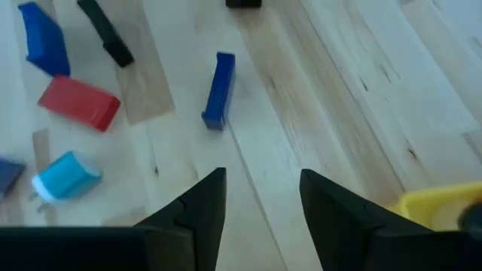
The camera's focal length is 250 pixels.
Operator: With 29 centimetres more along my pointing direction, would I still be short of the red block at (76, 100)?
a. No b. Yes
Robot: a
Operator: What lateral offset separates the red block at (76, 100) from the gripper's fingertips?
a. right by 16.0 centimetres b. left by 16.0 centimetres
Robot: b
